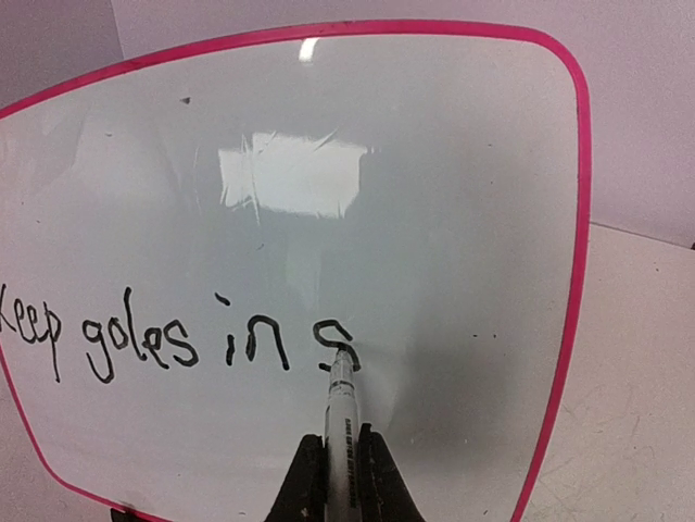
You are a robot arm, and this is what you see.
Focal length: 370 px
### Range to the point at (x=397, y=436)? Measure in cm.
15.9 cm

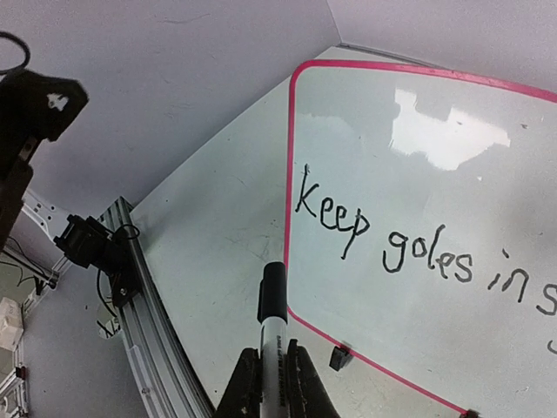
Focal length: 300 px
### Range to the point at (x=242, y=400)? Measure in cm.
6.4 cm

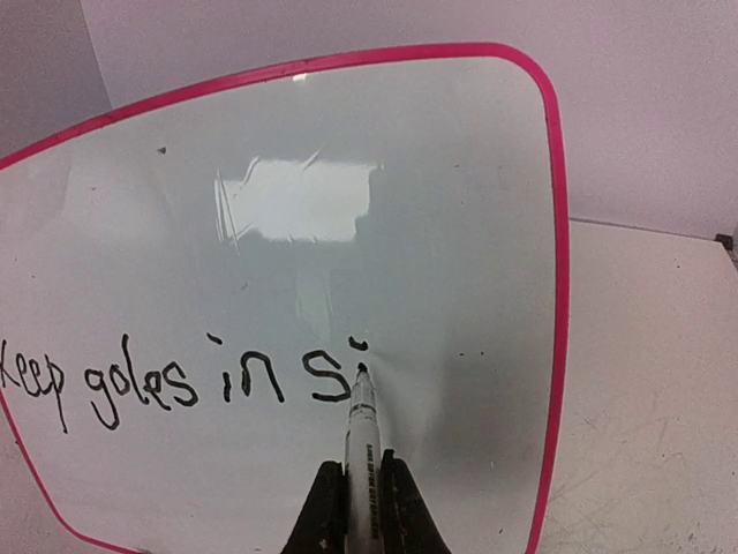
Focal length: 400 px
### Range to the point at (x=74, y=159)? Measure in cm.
15.1 cm

